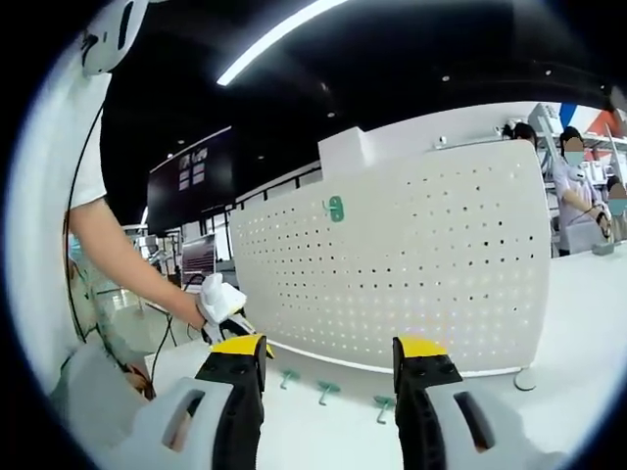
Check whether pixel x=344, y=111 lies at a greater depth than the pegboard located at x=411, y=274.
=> yep
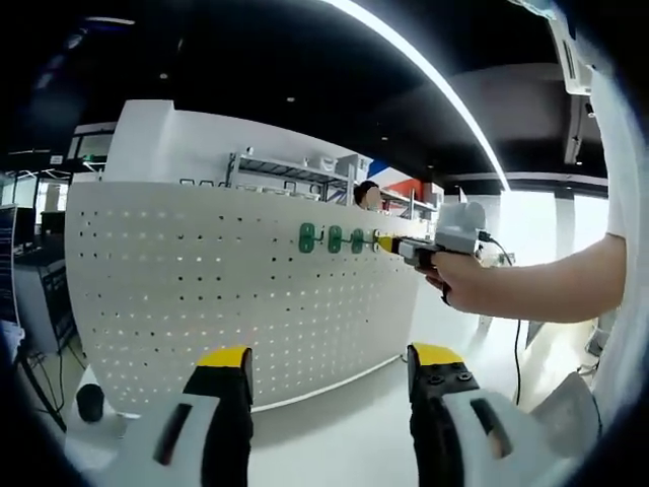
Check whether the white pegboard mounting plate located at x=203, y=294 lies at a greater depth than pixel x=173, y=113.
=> nope
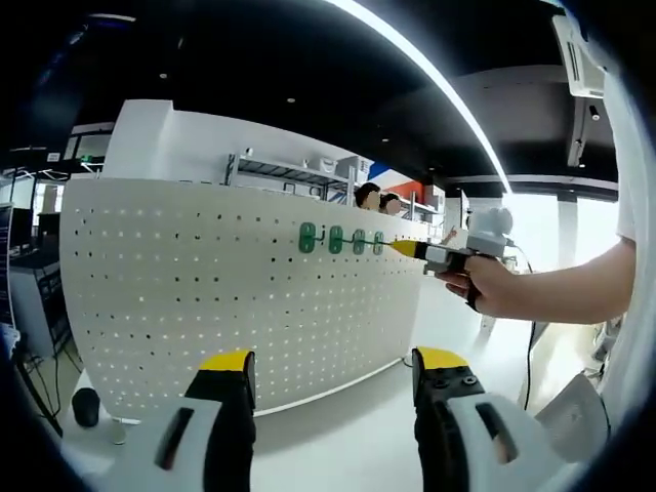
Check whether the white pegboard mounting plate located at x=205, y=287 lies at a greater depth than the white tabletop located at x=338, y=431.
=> nope
